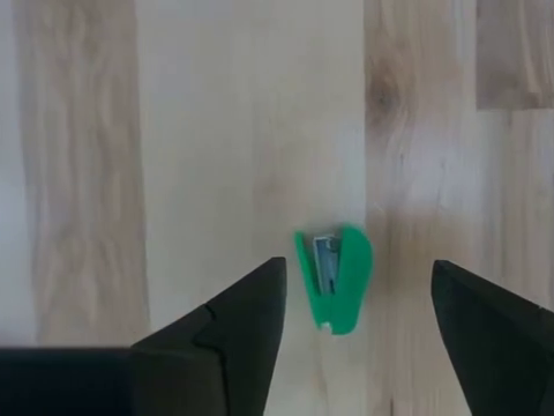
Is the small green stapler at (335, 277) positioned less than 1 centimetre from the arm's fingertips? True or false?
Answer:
false
